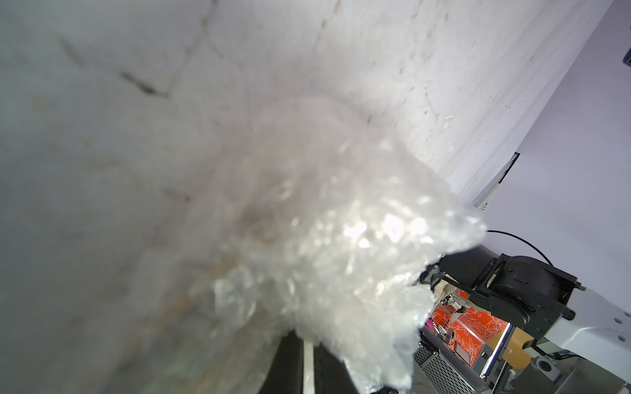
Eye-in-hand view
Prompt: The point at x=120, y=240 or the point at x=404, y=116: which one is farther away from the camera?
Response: The point at x=404, y=116.

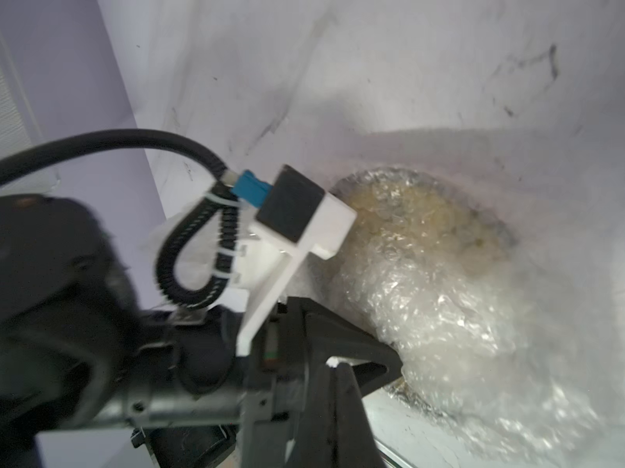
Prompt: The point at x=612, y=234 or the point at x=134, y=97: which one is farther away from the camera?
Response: The point at x=134, y=97.

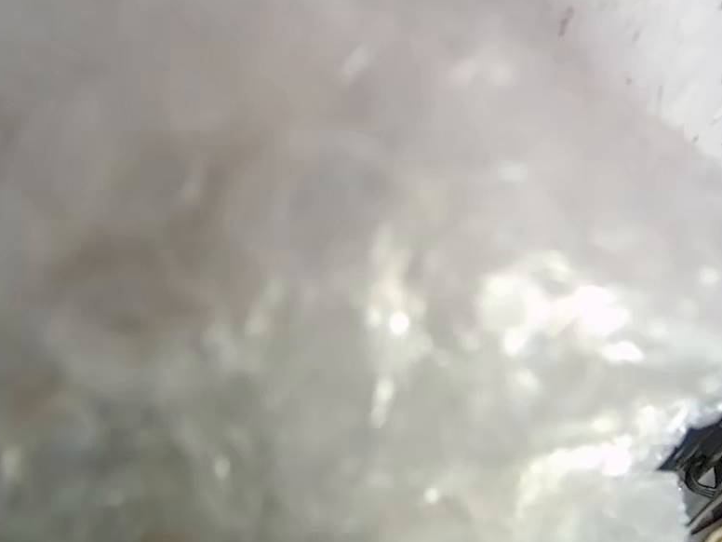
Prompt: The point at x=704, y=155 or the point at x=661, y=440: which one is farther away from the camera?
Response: The point at x=704, y=155.

